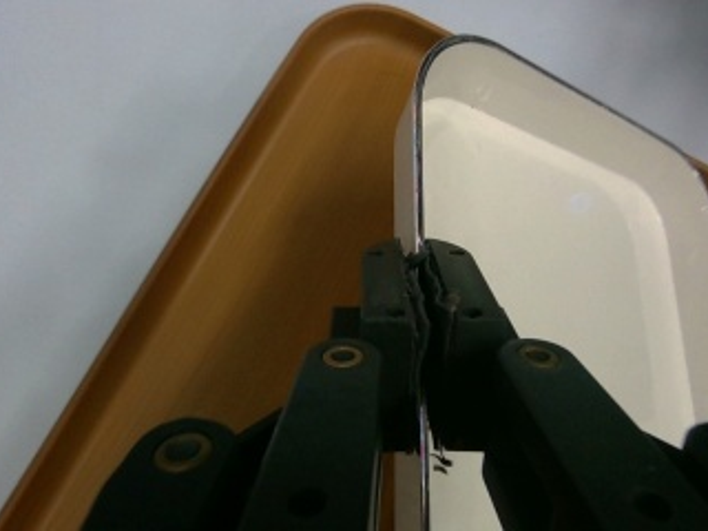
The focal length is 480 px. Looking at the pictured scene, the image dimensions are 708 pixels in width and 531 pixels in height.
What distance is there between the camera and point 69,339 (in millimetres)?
166

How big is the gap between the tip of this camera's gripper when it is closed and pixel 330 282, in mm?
70

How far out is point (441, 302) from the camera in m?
0.087

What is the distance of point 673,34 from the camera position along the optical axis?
0.748 feet

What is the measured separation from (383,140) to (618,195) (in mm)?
101

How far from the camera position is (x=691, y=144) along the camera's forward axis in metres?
0.213

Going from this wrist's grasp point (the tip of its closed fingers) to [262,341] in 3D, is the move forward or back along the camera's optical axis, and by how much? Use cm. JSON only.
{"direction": "forward", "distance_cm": 5.9}

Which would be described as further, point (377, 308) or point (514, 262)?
point (514, 262)

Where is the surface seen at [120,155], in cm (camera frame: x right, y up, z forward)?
(-8.8, 4.2, 18.4)

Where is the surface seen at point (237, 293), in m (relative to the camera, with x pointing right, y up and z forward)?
(-0.041, -0.010, 0.173)

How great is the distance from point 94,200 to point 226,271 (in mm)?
56

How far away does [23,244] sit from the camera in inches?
6.79

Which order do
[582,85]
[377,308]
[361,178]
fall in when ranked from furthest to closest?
[582,85]
[361,178]
[377,308]

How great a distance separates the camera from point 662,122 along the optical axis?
21.4 centimetres

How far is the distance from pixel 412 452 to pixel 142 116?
167 millimetres

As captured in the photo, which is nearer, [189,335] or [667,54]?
[189,335]

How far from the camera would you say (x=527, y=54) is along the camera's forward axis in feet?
0.707

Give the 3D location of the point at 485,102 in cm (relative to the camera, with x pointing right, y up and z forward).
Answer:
(5.0, 6.2, 18.2)

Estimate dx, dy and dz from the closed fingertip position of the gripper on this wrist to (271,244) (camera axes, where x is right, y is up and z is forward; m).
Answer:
(-0.044, 0.010, 0.067)

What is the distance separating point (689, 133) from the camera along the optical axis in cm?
21.4

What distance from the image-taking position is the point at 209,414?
0.162 meters

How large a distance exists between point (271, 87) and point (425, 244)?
0.109 meters

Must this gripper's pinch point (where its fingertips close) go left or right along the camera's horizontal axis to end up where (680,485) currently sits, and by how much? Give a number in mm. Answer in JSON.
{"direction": "right", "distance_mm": 21}

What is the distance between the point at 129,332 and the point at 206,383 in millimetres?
31

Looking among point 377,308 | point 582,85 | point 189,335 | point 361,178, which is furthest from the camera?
point 582,85

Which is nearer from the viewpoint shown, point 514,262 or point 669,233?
point 514,262

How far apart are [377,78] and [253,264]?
0.094m
